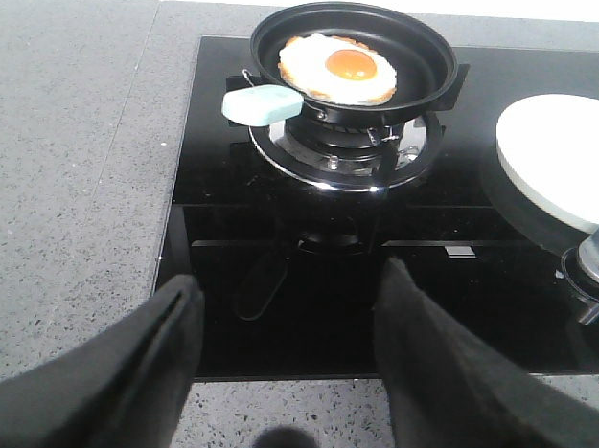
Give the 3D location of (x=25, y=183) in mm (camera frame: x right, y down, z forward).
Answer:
(-216, -32, 373)

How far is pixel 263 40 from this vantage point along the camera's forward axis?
0.386 meters

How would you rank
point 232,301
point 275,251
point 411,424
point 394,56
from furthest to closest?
point 394,56 > point 275,251 > point 232,301 > point 411,424

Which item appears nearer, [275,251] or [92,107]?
[275,251]

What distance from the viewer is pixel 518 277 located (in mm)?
341

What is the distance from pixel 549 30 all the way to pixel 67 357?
73.0 centimetres

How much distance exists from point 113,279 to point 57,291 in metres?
0.034

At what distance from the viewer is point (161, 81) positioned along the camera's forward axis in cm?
48.2

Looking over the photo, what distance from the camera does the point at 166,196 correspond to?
0.374 metres

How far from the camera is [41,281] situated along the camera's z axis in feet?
1.034

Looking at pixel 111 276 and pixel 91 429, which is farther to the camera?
pixel 111 276

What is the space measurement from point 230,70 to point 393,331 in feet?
1.471

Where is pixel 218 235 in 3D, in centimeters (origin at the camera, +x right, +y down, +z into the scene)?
(-6.0, 0.8, 34.9)

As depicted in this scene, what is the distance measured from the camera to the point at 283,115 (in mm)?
283

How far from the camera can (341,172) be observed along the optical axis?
15.26 inches

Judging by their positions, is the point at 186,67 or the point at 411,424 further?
the point at 186,67

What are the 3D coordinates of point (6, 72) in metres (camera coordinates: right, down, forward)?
(-0.298, -0.154, 0.475)

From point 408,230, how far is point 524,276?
8.7cm

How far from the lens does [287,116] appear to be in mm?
290

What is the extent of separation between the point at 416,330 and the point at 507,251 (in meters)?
0.290

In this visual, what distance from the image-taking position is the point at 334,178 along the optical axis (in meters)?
0.382

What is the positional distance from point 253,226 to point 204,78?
0.705 feet

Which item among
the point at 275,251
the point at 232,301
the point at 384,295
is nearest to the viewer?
the point at 384,295
